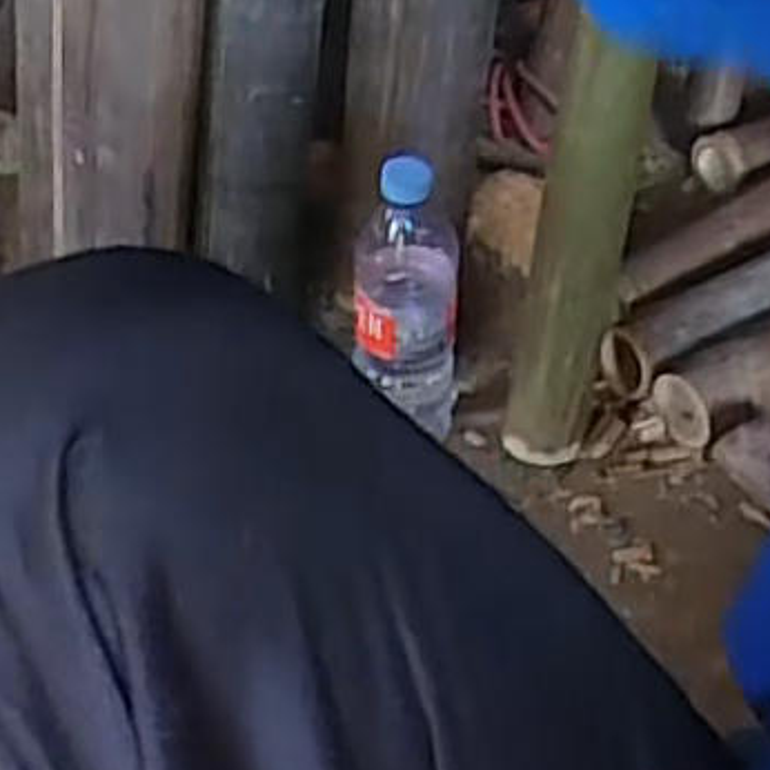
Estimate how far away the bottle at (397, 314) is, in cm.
92.5
